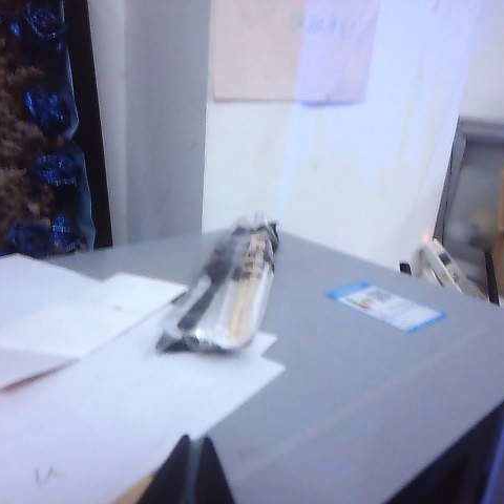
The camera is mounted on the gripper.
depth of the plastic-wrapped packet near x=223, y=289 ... 29.4 cm.
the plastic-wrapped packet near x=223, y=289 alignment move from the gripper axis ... 0.4 cm left, 8.3 cm down.
